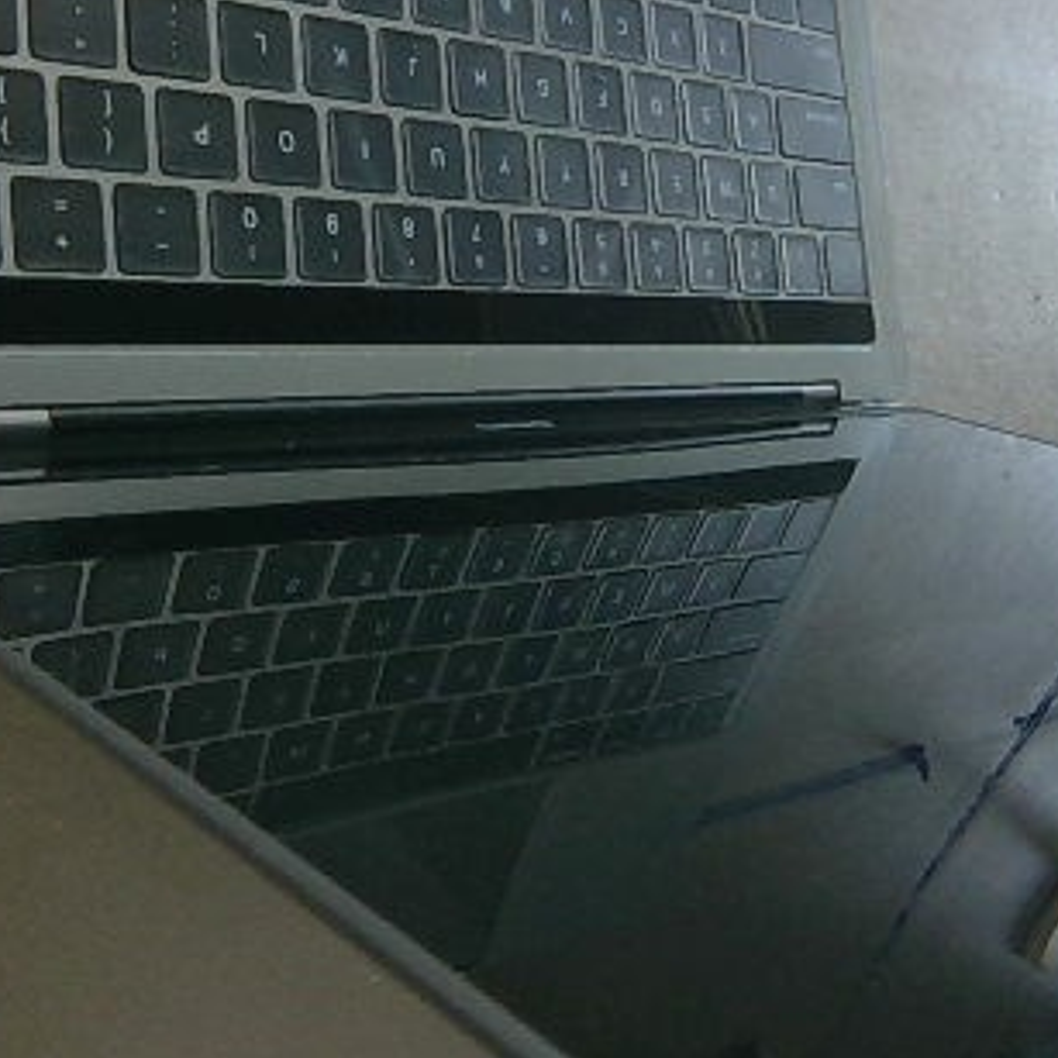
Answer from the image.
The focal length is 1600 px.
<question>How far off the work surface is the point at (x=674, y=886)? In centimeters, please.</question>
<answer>15.2 cm</answer>
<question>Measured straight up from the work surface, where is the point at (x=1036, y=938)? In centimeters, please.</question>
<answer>17.3 cm</answer>
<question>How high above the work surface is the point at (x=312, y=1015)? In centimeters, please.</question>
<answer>0.0 cm</answer>
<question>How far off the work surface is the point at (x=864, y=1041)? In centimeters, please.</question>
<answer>17.5 cm</answer>
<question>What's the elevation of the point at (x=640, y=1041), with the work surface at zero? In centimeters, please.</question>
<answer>16.7 cm</answer>
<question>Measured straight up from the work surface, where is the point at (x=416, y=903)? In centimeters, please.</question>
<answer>14.5 cm</answer>
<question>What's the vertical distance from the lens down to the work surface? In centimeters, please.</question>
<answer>25.8 cm</answer>
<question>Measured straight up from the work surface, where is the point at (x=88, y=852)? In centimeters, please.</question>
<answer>0.0 cm</answer>
